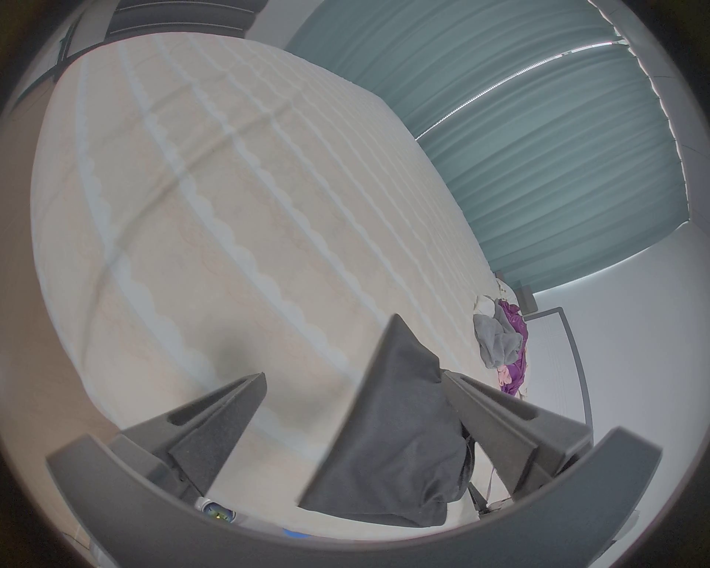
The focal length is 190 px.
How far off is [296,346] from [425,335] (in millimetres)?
210

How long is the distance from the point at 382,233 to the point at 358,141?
0.24 meters

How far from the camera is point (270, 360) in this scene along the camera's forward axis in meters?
0.13

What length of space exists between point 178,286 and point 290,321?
0.09 metres

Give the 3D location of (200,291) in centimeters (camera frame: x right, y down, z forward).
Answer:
(-10.5, 0.5, 10.9)

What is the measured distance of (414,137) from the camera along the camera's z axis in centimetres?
118.3

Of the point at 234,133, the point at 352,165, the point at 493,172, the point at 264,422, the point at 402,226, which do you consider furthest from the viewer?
the point at 493,172

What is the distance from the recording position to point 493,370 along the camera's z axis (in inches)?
21.01

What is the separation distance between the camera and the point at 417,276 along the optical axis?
0.32 meters

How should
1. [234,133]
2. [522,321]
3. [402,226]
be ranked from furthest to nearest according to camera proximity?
1. [522,321]
2. [402,226]
3. [234,133]

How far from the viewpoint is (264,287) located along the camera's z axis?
14.3cm

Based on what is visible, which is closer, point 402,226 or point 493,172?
point 402,226

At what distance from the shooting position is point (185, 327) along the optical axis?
9.5 cm

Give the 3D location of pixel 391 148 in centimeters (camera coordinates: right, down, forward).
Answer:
(11.4, -41.5, 50.4)

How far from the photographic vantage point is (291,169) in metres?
0.20

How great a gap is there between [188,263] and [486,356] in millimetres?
629

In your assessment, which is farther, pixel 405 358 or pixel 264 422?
pixel 405 358

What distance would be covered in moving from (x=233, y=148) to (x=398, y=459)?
1.199ft

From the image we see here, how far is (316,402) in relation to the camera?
0.452 feet

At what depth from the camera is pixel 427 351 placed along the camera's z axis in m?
0.25

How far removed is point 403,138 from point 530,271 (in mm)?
1576

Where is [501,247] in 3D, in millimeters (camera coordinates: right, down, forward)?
(1247, -311, 1358)

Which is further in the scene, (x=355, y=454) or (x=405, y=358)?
(x=405, y=358)
